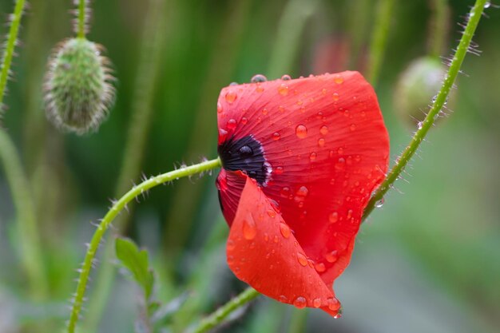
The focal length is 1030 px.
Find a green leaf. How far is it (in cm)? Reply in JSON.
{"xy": [136, 263], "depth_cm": 21.5}
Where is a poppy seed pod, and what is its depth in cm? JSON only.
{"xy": [78, 86], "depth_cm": 23.7}
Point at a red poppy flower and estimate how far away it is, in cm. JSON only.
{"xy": [298, 180], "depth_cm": 20.1}
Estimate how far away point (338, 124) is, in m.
0.197
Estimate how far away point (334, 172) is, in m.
0.198
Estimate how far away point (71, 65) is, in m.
0.237
